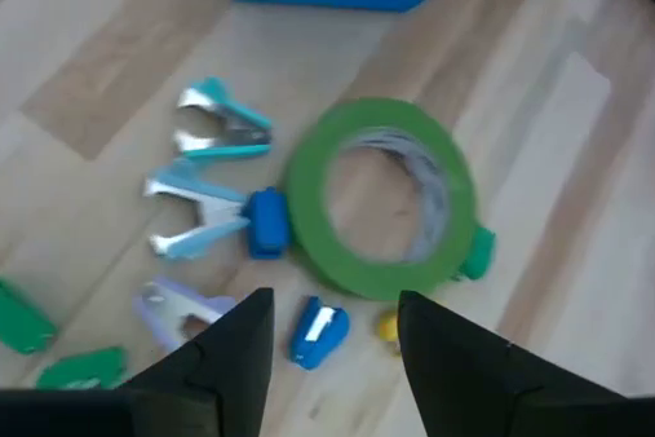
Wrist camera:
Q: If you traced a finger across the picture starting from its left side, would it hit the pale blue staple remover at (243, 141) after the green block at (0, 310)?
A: yes
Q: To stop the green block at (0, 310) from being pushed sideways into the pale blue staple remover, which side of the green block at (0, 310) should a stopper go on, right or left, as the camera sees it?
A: right
